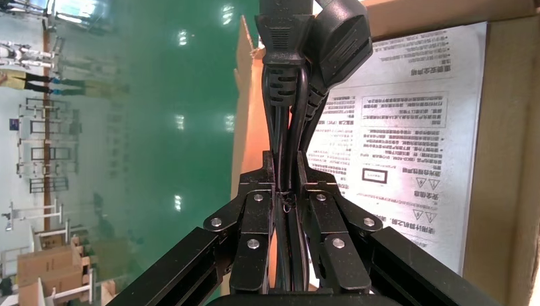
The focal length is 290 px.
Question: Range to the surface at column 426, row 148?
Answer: 0.212 metres

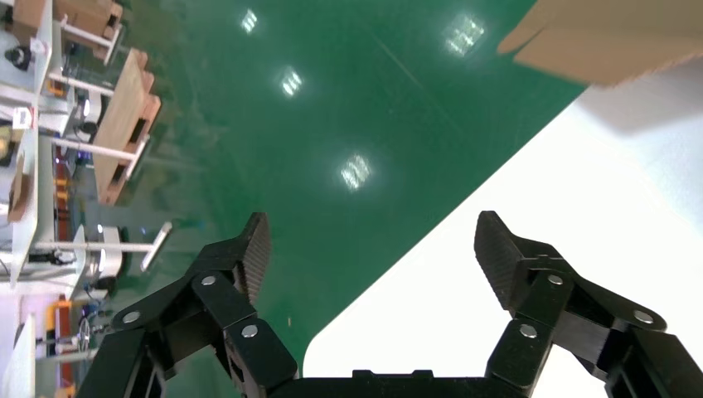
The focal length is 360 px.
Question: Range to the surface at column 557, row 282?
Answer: 0.107 metres

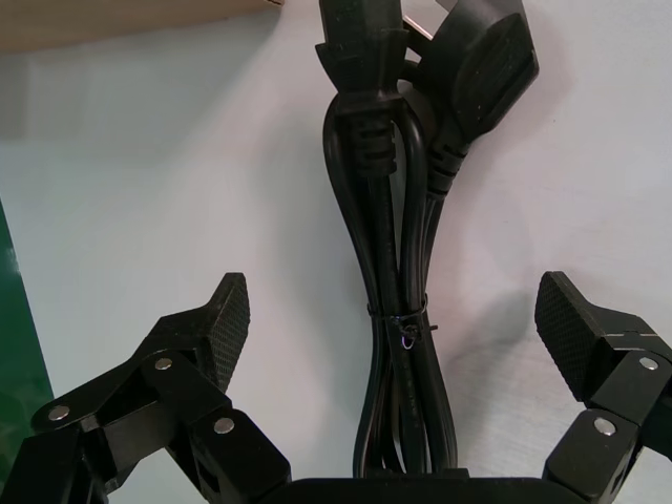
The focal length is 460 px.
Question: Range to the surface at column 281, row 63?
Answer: 0.190 metres

